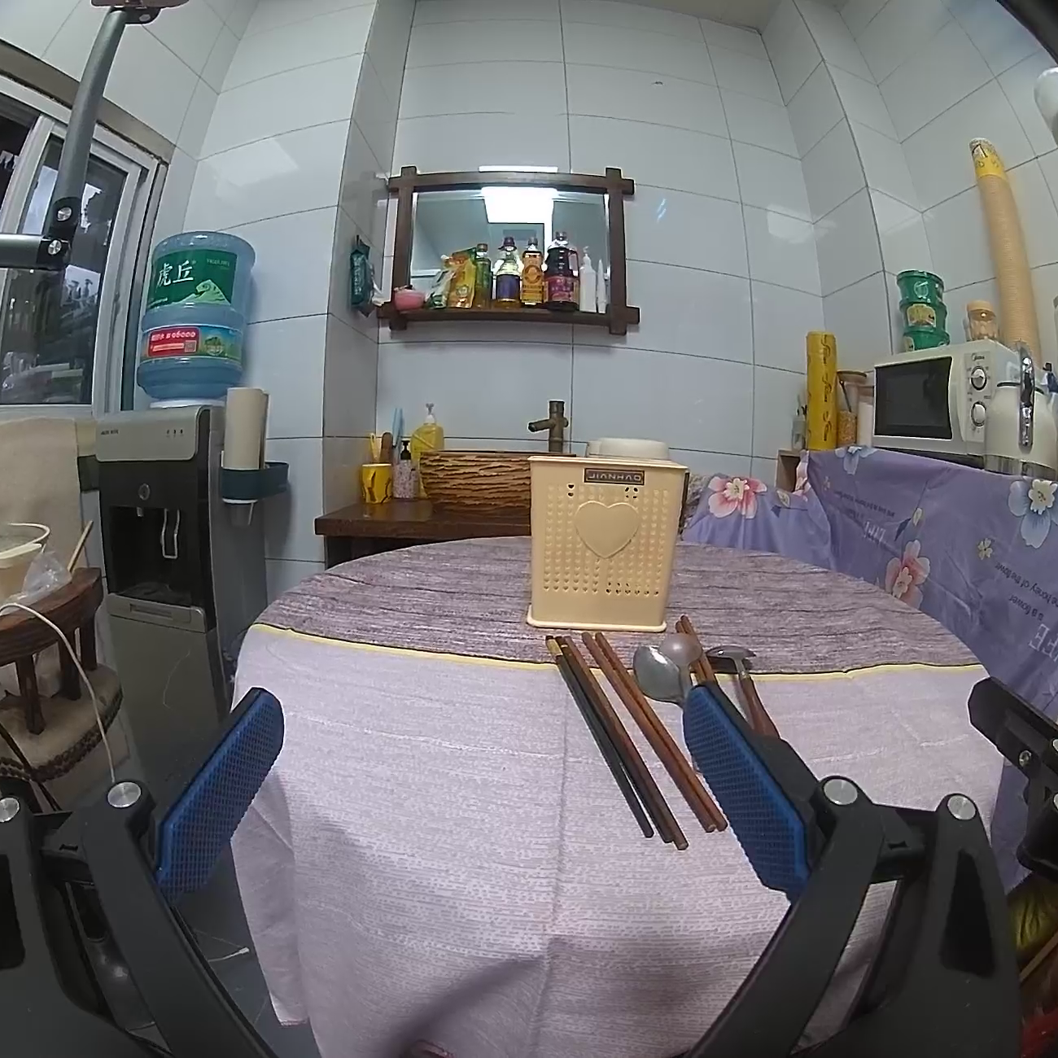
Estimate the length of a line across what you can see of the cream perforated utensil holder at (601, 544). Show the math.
Physical size ~ 12.9 cm
Edges: (532, 540), (674, 546)
Apparent size = sqrt((674 - 532)**2 + (546 - 540)**2) = 142 px
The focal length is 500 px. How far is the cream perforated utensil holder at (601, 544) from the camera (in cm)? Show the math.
Depth = focal length * physical size / apparent size = 500 * 12.9 / 142 = 45.4 cm
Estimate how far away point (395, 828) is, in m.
0.200
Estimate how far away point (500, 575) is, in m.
0.631
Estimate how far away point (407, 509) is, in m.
1.205
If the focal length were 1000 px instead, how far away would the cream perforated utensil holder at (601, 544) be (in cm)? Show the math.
Depth = focal length * physical size / apparent size = 1000 * 12.9 / 142 = 90.8 cm
